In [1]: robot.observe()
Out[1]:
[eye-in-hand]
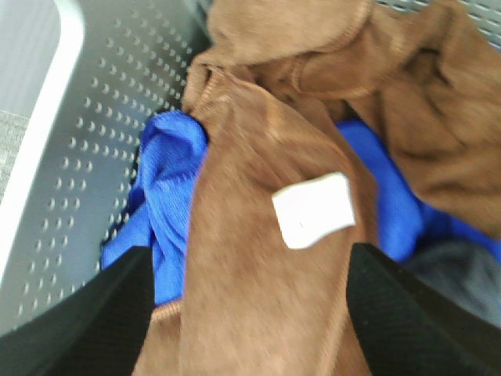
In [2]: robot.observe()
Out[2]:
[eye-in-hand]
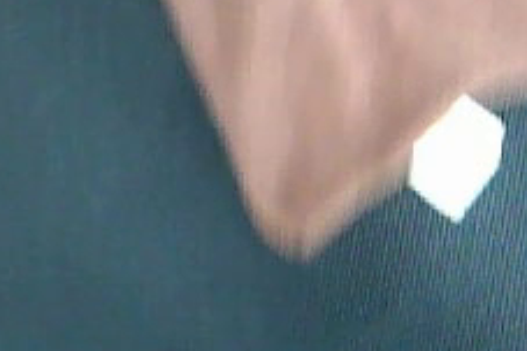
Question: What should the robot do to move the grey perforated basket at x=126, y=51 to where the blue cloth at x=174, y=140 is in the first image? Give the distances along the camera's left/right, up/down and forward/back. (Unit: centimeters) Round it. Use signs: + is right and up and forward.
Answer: +2, -4, +5

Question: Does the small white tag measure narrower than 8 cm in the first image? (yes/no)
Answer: yes

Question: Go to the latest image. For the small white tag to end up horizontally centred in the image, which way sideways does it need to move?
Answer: left

